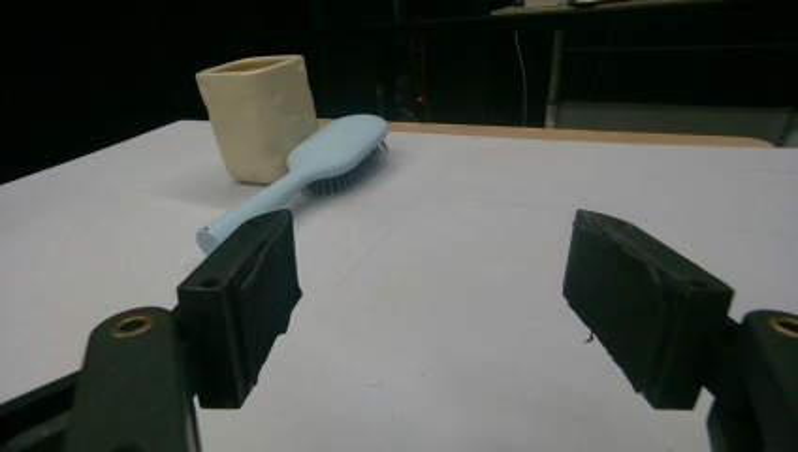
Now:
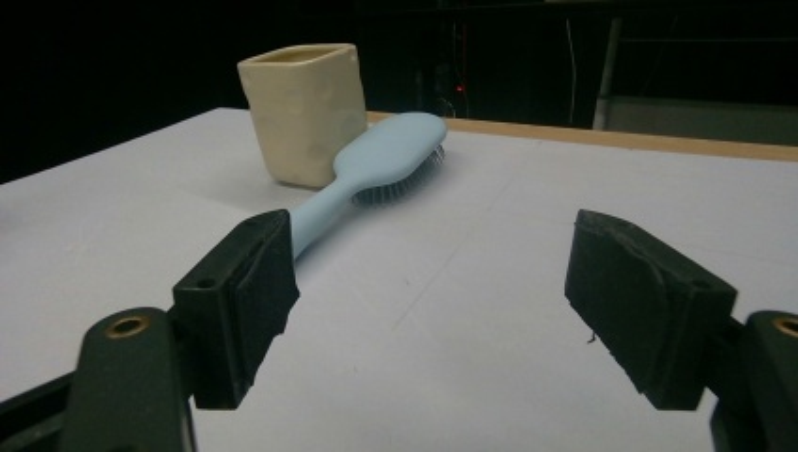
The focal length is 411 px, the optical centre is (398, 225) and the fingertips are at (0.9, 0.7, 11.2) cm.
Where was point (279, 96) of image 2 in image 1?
[234, 102]
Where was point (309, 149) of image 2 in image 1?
[264, 149]
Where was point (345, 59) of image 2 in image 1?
[293, 68]
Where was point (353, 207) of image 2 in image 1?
[305, 198]
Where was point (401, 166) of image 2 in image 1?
[347, 160]
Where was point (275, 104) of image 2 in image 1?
[231, 109]
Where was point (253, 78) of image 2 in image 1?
[210, 86]
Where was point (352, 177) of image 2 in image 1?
[303, 171]
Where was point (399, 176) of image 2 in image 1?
[345, 168]
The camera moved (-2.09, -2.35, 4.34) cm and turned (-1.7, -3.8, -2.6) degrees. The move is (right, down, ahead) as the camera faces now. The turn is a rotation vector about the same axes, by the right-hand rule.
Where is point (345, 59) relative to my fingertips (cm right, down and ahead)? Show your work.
In image 1: (293, 68)
Lens distortion: small
With the camera's turn undone = (293, 68) rotated by (1.7, 3.8, 2.6) degrees = (328, 52)
Parallax in x = 328 - 345 = -17 px
Pixels from centre = 328 - 398 = -70 px
Depth = (focal length * move right - pixels from centre * move ahead) / parallax = (411 * (-2.09) - (-70) * 4.34) / (-17) = (-858.99 - (-303.8)) / (-17) = -555.19 / (-17) = 32.7 cm
Right of the camera = (x - centre x) * depth / focal length = (345 - 398) * 32.7 / 411 = -4.2 cm
Down from the camera = (y - centre y) * depth / focal length = (59 - 225) * 32.7 / 411 = -13.2 cm
From the fingertips = (right, down, depth) - fingertips = (-4.2, -13.2, 32.7) - (0.9, 0.7, 11.2) = (-5.1, -13.9, 21.5) cm
Between the fingers? no
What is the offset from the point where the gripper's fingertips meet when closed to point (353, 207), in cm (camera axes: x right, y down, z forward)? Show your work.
In image 1: (305, 198)
Lens distortion: small
With the camera's turn undone = (305, 198) rotated by (1.7, 3.8, 2.6) degrees = (335, 183)
Parallax in y = 183 - 207 = -24 px
Pixels from centre = 183 - 225 = -42 px
Depth = (focal length * move down - pixels from centre * move ahead) / parallax = (411 * (-2.35) - (-42) * 4.34) / (-24) = (-965.85 - (-182.28)) / (-24) = -783.57 / (-24) = 32.6 cm
Right of the camera = (x - centre x) * depth / focal length = (353 - 398) * 32.6 / 411 = -3.6 cm
Down from the camera = (y - centre y) * depth / focal length = (207 - 225) * 32.6 / 411 = -1.4 cm
From the fingertips = (right, down, depth) - fingertips = (-3.6, -1.4, 32.6) - (0.9, 0.7, 11.2) = (-4.5, -2.1, 21.4) cm
Between the fingers? no
